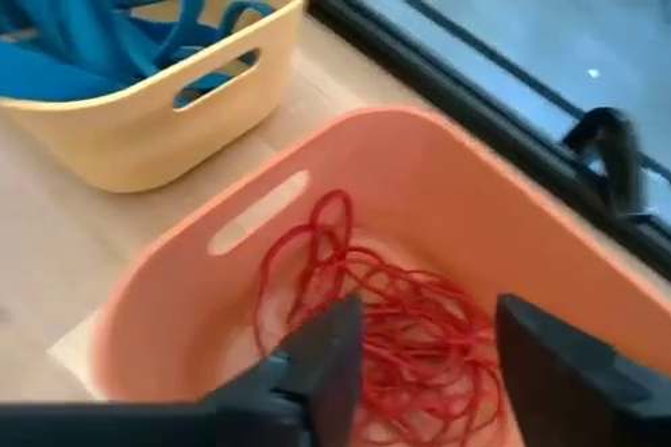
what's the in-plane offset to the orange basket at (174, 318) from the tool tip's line left by 8.4 cm / down by 2.3 cm
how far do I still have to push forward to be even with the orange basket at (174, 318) roughly 3.6 cm
